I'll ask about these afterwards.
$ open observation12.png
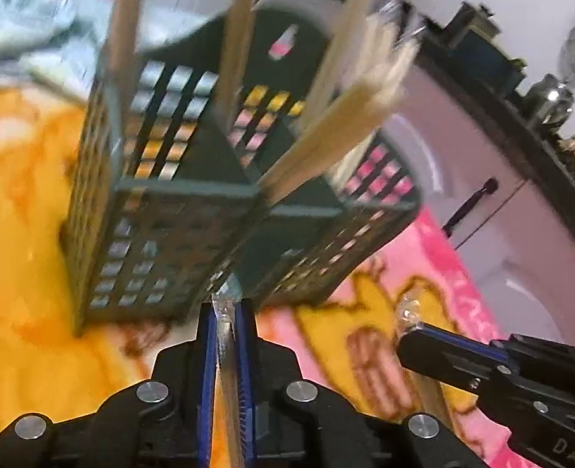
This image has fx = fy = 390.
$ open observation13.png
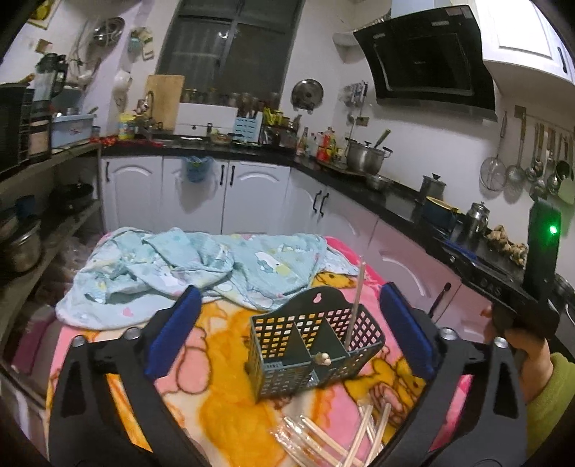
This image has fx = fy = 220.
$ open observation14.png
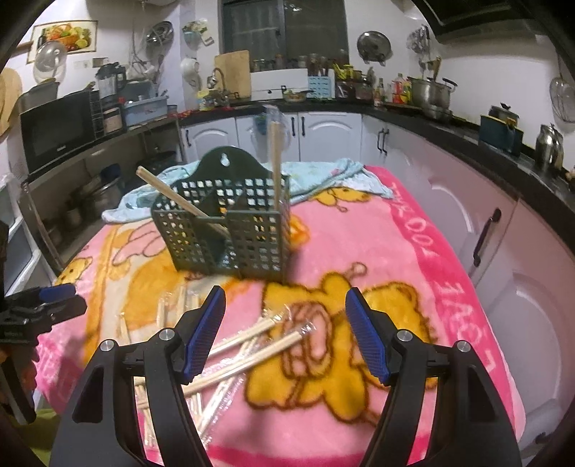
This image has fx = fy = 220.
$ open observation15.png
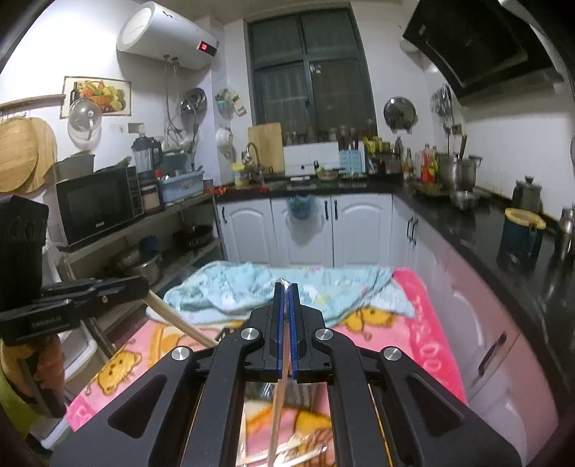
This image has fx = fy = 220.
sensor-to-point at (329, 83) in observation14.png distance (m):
1.490
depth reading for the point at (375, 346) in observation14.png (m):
0.072
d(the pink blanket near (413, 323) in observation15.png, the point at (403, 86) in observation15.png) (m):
1.925
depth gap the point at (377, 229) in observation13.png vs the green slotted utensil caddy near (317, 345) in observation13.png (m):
0.456
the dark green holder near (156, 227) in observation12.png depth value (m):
0.137
